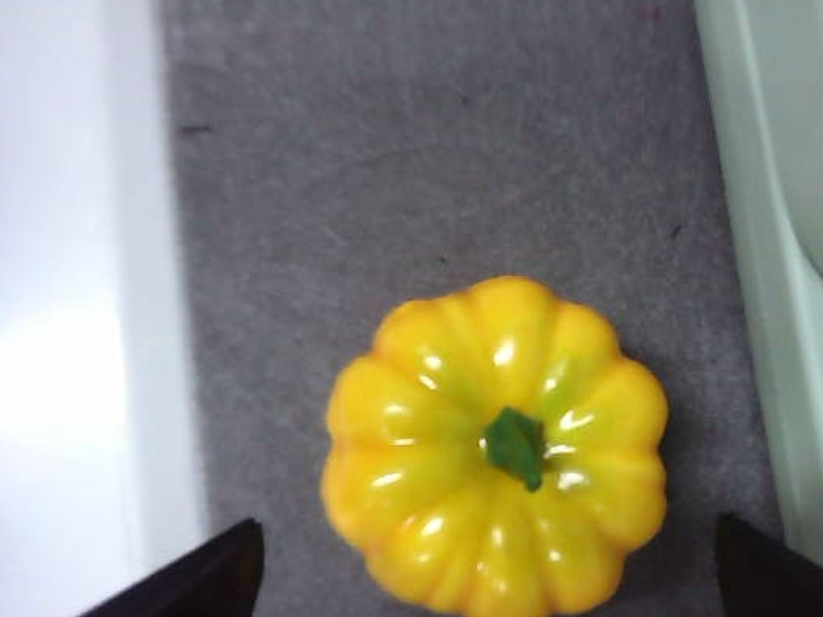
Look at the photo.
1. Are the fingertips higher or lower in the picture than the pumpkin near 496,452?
lower
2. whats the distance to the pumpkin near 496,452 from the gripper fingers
1.0 in
